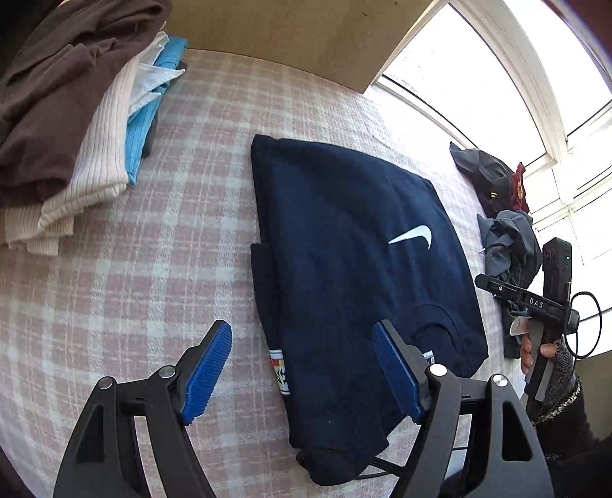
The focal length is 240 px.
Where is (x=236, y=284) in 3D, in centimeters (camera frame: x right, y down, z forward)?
(-4.5, 1.7, 15.6)

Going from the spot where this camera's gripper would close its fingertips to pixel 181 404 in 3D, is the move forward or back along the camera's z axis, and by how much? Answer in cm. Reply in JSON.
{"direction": "back", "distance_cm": 7.4}

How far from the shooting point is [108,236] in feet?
0.41

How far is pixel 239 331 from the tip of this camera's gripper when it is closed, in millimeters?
46

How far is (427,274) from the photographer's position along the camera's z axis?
0.674 feet

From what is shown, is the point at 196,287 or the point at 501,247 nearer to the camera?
the point at 196,287

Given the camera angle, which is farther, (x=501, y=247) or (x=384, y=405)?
(x=501, y=247)

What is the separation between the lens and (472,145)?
552 mm

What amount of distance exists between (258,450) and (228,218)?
171 mm

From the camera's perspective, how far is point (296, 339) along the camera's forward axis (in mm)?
144

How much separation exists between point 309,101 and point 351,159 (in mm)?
131

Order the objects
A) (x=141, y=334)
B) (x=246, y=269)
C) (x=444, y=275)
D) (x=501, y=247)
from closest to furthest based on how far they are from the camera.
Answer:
(x=141, y=334) → (x=246, y=269) → (x=444, y=275) → (x=501, y=247)

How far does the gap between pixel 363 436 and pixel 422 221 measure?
212 millimetres

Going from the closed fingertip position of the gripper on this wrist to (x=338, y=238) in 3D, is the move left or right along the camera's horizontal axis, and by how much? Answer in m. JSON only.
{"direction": "right", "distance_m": 0.028}

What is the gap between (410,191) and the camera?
23.3cm

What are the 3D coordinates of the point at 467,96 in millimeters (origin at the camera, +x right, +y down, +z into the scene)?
(466, -457, 416)

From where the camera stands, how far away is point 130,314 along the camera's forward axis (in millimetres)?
119

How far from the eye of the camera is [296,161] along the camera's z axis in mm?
191

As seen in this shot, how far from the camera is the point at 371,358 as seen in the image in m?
0.15

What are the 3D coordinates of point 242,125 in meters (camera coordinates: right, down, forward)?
(-0.059, -0.132, 0.201)

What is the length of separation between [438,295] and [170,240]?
0.792 ft

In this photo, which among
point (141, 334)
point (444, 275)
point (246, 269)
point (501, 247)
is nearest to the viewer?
point (141, 334)

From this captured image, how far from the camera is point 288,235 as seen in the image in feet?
0.54

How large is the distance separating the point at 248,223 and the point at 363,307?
0.11 m

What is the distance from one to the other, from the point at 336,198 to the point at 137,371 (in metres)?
0.20

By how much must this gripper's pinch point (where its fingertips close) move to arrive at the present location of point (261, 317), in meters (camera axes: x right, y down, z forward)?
(-0.027, 0.004, 0.022)

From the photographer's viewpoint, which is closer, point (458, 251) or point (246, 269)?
point (246, 269)
